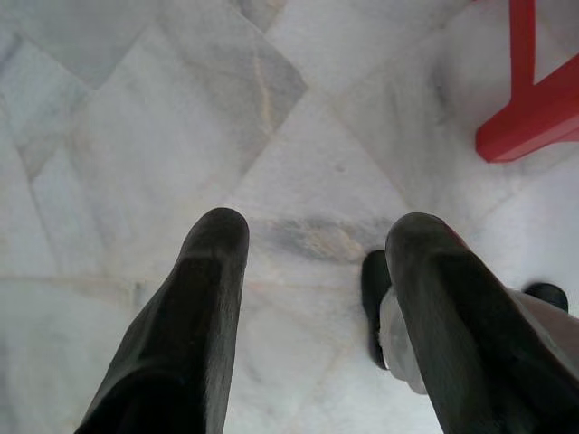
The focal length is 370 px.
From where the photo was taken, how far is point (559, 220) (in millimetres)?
625

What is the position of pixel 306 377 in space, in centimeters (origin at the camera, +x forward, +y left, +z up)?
(63.4, -2.7, -28.1)

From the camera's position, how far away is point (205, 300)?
0.064 m

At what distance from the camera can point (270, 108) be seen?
0.663 meters

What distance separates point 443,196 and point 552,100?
22.5 centimetres

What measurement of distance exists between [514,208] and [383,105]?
29.1cm

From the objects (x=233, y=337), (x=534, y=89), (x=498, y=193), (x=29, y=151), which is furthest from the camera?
(x=29, y=151)

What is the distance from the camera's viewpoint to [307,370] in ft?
2.081

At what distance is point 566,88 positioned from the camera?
0.425 m

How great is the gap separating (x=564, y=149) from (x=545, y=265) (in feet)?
0.666

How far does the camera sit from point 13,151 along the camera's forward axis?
710 mm

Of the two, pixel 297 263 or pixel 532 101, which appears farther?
pixel 297 263

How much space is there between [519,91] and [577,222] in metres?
0.277

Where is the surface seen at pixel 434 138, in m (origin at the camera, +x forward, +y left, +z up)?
(0.637, -0.253, 0.137)

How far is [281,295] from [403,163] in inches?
12.48

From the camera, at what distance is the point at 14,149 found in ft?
2.328

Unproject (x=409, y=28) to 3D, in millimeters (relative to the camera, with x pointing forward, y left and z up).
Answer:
(653, -214, 340)

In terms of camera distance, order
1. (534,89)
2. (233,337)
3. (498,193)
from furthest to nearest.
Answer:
1. (498,193)
2. (534,89)
3. (233,337)

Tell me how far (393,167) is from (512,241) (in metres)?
0.243

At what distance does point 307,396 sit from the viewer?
63.3 centimetres

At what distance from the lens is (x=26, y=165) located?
70.6 cm

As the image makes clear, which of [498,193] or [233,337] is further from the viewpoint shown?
[498,193]

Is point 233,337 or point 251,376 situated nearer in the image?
point 233,337
